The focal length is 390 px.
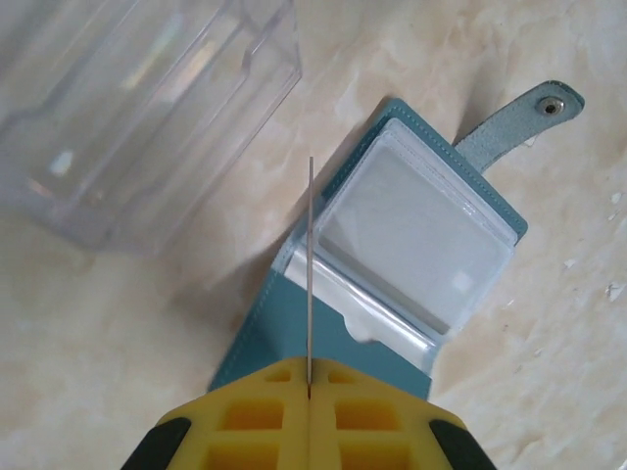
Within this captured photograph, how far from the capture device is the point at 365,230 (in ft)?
0.58

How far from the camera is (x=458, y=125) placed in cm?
19.2

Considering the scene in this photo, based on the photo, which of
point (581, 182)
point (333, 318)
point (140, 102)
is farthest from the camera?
point (581, 182)

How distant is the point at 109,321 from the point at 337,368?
123 mm

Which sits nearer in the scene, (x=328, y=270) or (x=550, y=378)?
(x=328, y=270)

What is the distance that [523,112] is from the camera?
0.567 feet

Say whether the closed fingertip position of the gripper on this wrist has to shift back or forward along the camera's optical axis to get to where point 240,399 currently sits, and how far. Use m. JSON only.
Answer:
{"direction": "back", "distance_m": 0.023}

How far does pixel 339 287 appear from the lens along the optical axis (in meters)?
0.18

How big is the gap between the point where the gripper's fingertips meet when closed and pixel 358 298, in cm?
9.1

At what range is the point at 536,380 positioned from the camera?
0.756ft

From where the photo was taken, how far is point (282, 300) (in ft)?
0.54

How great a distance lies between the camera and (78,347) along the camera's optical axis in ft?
0.54

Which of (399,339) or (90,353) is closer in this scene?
(90,353)

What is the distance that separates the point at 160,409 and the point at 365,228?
0.13 metres

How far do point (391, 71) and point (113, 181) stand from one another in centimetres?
13.2

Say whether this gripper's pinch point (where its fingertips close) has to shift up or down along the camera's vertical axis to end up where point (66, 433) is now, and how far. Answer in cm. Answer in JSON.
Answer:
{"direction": "down", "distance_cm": 5.2}

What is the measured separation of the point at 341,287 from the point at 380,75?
9.9 cm

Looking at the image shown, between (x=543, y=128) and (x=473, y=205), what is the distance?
46mm

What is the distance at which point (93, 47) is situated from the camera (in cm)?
14.7

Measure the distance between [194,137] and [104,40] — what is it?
0.05 meters

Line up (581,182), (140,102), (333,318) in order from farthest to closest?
(581,182) > (333,318) > (140,102)

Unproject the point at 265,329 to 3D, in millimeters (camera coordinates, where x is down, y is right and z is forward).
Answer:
(39, -18, 163)

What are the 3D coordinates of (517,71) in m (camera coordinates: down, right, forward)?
(-0.085, 0.108, 0.195)

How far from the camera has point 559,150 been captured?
0.686ft

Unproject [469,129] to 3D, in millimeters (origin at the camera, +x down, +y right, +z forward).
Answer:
(-55, 82, 194)

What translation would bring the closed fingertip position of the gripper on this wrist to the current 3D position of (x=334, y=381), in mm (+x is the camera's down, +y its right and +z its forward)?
(-4, 5, -13)

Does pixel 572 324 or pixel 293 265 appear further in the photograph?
pixel 572 324
